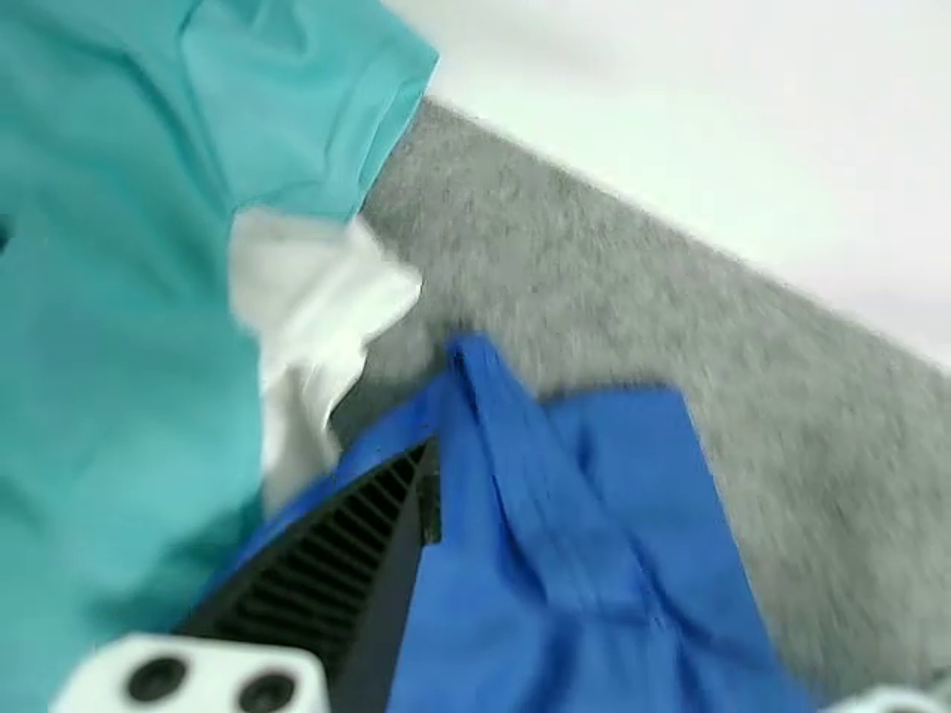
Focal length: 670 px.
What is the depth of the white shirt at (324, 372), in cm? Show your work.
Real size ≈ 8.7 cm
Endpoints: (324, 220), (324, 471)
Size in pixels = 471 − 220 = 251 px
Depth = focal length × real size / size in pixels = 670 × 8.7 / 251 = 23.2 cm
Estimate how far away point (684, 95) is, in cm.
26.2
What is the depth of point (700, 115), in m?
0.266
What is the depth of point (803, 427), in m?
0.267
